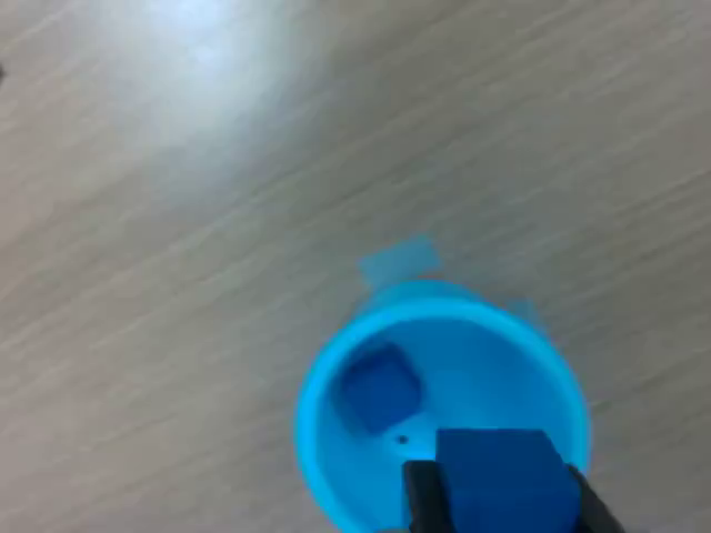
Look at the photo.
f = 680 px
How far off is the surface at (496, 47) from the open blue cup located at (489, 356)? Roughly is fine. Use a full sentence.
Taking depth into account, the open blue cup located at (489, 356) and the surface at (496, 47) are 5 inches apart.
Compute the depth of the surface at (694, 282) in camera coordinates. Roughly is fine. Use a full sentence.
The camera sees the surface at (694, 282) at a depth of 12 inches.
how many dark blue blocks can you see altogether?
two
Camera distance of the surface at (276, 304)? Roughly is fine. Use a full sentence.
Measured from the camera, the surface at (276, 304) is 12 inches away.
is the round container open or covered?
open at the top
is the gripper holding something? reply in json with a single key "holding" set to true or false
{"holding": true}
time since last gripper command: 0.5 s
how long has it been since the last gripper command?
it's been 0.5 s since the last gripper command.
